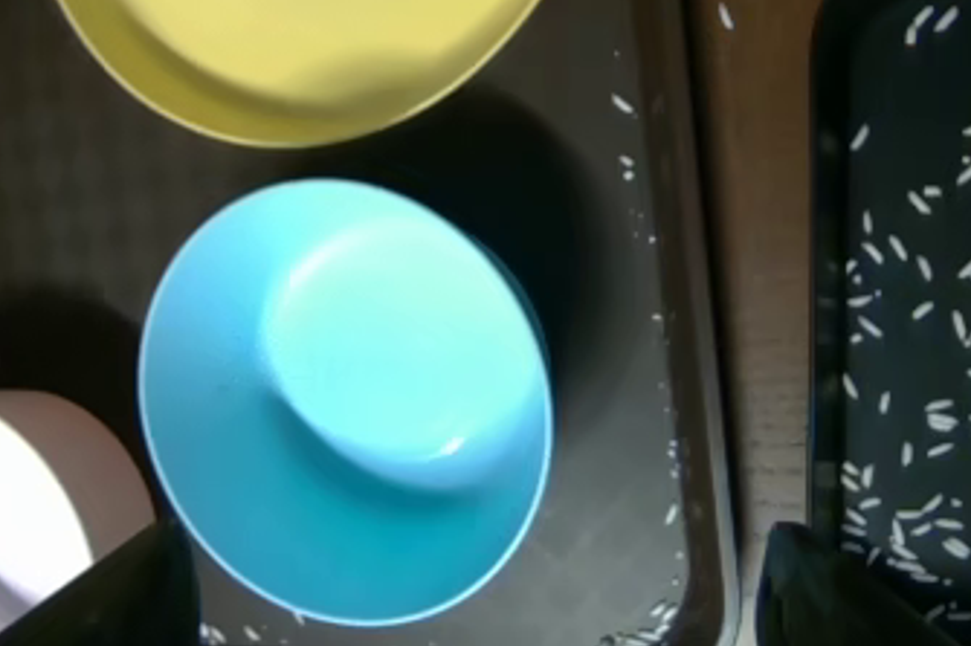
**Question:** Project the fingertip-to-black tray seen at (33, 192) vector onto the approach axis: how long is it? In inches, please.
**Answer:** 9.3

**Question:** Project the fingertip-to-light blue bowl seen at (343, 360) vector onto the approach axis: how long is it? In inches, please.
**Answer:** 7.1

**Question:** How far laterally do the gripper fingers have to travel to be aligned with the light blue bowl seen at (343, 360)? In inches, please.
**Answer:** 1.6 left

